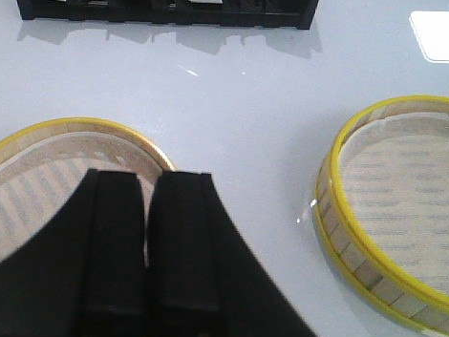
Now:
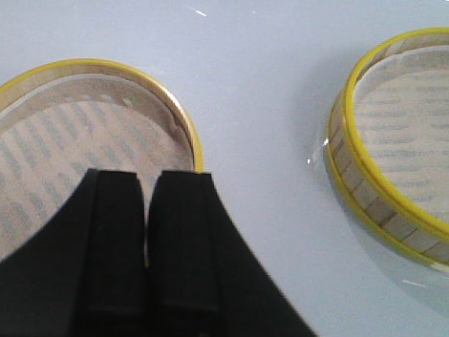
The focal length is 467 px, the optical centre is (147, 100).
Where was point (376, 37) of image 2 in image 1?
[360, 102]
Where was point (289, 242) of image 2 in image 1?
hidden
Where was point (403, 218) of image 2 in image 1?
[390, 282]
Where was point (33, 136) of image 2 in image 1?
[27, 193]
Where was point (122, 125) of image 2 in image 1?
hidden
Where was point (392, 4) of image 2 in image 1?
[374, 70]
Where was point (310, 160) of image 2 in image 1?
[299, 220]
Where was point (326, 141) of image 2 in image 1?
[314, 202]
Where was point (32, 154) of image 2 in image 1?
[25, 210]
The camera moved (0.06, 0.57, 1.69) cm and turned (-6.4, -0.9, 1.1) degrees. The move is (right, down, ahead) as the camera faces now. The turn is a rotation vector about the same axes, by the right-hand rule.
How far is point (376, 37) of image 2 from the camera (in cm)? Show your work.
Same point in image 1: (360, 102)
Lens distortion: small
Without the rotation = (360, 102) rotated by (6.4, 0.9, -1.1) degrees = (370, 45)
Shift in y = 45 − 37 = 8 px, too small to triangulate
Estimated depth ≈ 53.7 cm
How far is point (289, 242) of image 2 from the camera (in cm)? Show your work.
Same point in image 1: hidden, so can't triangulate
Estimated depth ≈ 41.8 cm
